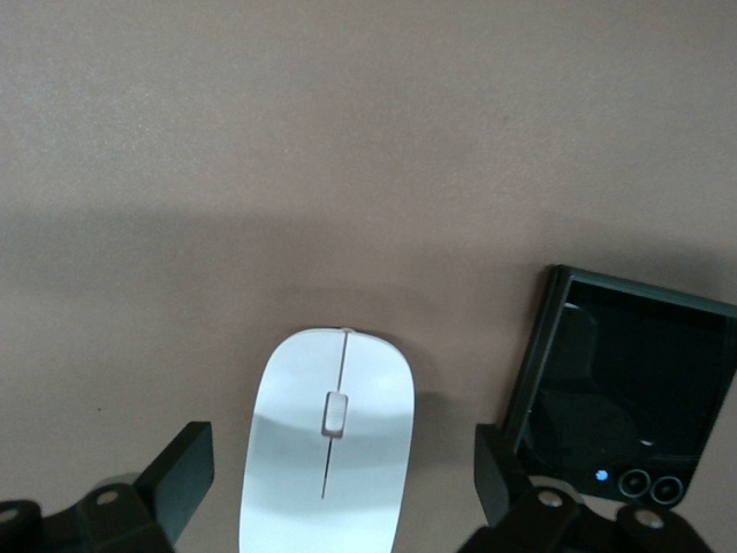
Prompt: What depth would a depth sensor at the camera report for pixel <704, 366>?
Response: 15.8 cm.

Prompt: need distance pixel <371, 57> to pixel <336, 437>
Response: 12.9 cm.

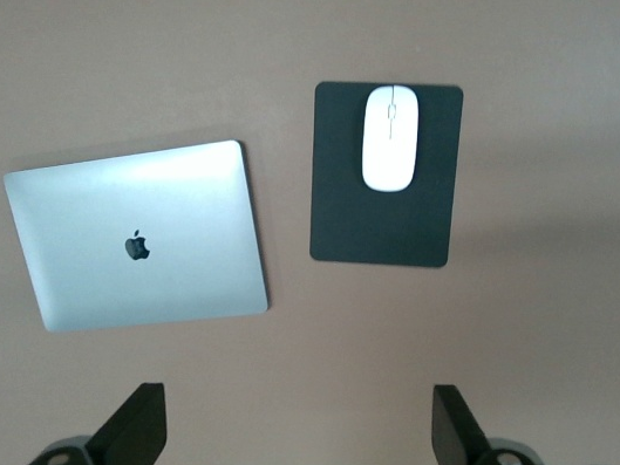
Prompt: What depth would a depth sensor at the camera report for pixel <409, 87>?
Response: 50.2 cm.

Prompt: need distance pixel <201, 464> to pixel <409, 87>
Response: 56.9 cm.

